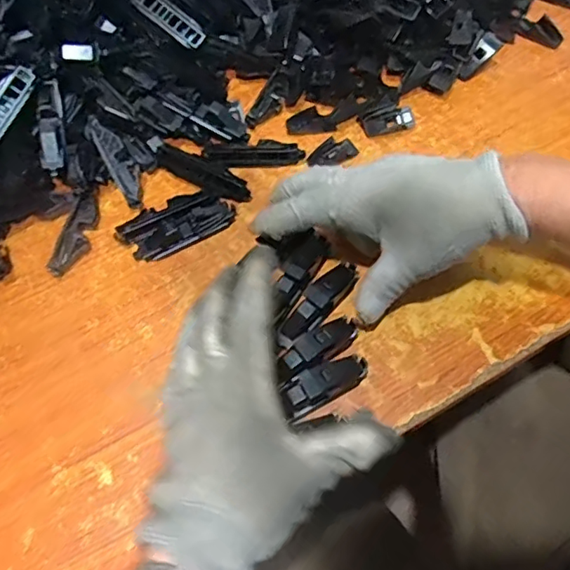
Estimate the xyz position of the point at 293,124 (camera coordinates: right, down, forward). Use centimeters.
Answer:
(0.7, -13.5, 46.0)

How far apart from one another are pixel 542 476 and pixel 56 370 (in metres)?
0.38

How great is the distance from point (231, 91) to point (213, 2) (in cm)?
7.2

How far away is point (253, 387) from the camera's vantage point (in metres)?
0.29

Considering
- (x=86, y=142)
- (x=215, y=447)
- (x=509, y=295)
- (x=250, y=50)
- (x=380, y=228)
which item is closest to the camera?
(x=215, y=447)

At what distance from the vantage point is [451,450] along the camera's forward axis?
49.2 cm

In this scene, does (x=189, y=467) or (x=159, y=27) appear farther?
(x=159, y=27)

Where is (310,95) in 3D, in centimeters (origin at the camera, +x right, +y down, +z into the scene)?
(2.2, -16.5, 47.5)

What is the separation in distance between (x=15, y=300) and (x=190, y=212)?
0.14 metres

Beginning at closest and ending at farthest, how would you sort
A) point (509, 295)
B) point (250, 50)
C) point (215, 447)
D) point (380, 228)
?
point (215, 447) → point (380, 228) → point (509, 295) → point (250, 50)

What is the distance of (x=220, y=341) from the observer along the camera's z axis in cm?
31.9

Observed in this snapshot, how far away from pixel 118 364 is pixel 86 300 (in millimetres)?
59

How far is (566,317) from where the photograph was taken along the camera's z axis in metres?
0.37

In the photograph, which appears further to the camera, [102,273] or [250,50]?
[250,50]

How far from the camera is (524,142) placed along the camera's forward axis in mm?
445

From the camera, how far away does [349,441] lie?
11.39 inches

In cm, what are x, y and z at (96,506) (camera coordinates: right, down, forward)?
(-11.6, 13.6, 33.7)

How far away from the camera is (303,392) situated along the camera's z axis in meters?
0.34

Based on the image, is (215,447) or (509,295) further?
(509,295)

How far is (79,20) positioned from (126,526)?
368 mm

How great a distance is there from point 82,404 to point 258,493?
16.0cm

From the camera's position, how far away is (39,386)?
37.5 cm

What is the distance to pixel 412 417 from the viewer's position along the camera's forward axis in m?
0.35
